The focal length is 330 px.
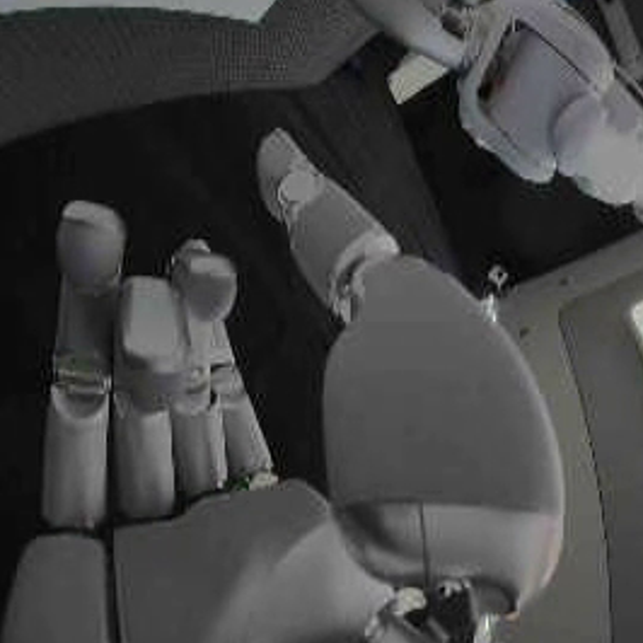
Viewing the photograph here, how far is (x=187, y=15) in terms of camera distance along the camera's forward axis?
22.5cm

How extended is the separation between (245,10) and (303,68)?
317 millimetres

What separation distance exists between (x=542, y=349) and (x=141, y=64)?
8.808ft

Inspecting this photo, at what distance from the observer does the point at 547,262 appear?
2620 mm

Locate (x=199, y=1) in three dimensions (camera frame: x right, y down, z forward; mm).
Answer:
(-101, -225, 215)

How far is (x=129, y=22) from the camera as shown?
0.18 meters

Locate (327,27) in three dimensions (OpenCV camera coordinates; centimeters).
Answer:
(2.0, -38.1, 44.5)

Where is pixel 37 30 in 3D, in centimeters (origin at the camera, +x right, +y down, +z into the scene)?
(-17.9, -15.1, 12.2)

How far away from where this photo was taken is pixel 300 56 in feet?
1.61

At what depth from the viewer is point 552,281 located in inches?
99.36

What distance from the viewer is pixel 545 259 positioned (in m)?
2.62

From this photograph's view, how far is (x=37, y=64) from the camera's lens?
0.14 metres

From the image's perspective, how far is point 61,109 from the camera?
203mm

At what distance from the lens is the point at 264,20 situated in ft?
1.04
